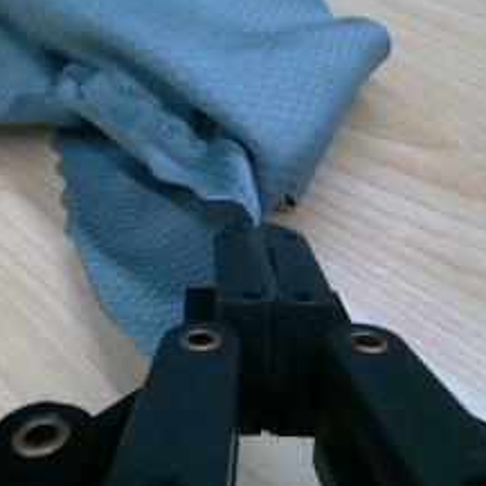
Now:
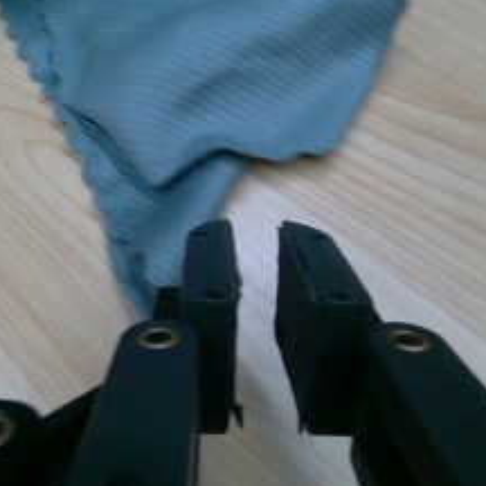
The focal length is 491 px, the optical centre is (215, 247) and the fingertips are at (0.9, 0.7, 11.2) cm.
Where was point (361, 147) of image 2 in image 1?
[326, 182]
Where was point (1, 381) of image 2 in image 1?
out of view
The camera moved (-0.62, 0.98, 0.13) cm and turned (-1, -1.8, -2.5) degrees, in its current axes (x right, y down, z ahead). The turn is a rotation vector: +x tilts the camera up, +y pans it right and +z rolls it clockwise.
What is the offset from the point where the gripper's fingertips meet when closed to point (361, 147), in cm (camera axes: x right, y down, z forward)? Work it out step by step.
In image 1: (326, 182)
Lens distortion: small
Without the rotation = (326, 182) rotated by (1, 1.8, 2.5) degrees = (346, 178)
Disparity in y = 178 - 147 = 31 px
Pixels from centre = 178 - 247 = -69 px
Depth = (focal length * move down - pixels from centre * move ahead) / disparity = (491 * 0.98 - (-69) * 0.13) / 31 = (481.18 - (-8.97)) / 31 = 490.15 / 31 = 15.8 cm
Right of the camera = (x - centre x) * depth / focal length = (361 - 215) * 15.8 / 491 = 4.7 cm
Down from the camera = (y - centre y) * depth / focal length = (147 - 247) * 15.8 / 491 = -3.2 cm
From the fingertips = (right, down, depth) - fingertips = (4.7, -3.2, 15.8) - (0.9, 0.7, 11.2) = (3.8, -3.9, 4.6) cm
Is that point where the fingertips would close? no
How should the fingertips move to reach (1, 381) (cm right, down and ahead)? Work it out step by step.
In image 1: out of view, so can't triangulate
Depth ~ 12.2 cm
Right of the camera = (x - centre x) * depth / focal length = (1 - 215) * 12.2 / 491 = -5.3 cm
Down from the camera = (y - centre y) * depth / focal length = (381 - 247) * 12.2 / 491 = 3.3 cm
From the fingertips = (right, down, depth) - fingertips = (-5.3, 3.3, 12.2) - (0.9, 0.7, 11.2) = (-6.2, 2.6, 1.0) cm
Is that point where the fingertips would close? no
